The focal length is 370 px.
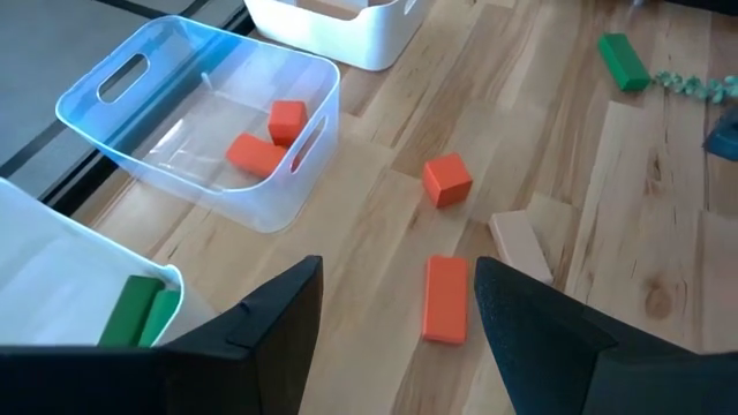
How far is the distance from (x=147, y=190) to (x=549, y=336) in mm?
358

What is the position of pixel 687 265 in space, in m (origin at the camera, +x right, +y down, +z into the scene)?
(0.247, 0.043, 0.288)

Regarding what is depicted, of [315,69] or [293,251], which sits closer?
[293,251]

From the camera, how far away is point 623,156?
0.34m

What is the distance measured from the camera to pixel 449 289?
27.1 centimetres

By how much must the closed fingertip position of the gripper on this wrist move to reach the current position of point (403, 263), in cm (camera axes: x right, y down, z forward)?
(1.5, 2.2, 18.7)

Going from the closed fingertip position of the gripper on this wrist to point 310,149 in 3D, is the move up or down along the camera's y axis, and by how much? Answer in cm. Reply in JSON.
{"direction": "up", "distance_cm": 6.8}

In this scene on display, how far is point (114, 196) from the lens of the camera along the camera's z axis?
334 millimetres

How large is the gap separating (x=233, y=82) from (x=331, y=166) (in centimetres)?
15.8

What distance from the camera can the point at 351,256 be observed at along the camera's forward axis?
0.985ft

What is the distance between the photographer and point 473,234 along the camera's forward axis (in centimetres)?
30.7

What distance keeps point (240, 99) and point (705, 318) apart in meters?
0.44

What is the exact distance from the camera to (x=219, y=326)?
0.07m

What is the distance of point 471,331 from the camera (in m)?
0.27

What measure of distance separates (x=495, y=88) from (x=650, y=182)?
169mm

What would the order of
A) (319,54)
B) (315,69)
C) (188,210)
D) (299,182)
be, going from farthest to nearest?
(319,54) > (315,69) > (188,210) > (299,182)

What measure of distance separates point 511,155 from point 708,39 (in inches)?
11.61

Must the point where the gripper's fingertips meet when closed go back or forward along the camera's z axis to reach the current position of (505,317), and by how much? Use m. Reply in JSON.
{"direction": "back", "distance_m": 0.021}

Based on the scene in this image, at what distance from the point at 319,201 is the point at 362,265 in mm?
71

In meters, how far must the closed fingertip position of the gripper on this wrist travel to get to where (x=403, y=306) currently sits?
0.18

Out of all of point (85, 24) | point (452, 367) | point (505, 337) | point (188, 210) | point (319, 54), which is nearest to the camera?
point (505, 337)

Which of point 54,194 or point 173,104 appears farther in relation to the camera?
point 173,104

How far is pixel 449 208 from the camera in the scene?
32.0 cm

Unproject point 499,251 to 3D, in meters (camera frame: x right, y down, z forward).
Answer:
(0.102, 0.032, 0.296)

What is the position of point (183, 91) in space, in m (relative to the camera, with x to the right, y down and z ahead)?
(-0.192, -0.123, 0.380)

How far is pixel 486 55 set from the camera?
414 millimetres

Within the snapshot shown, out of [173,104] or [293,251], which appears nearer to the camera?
[293,251]
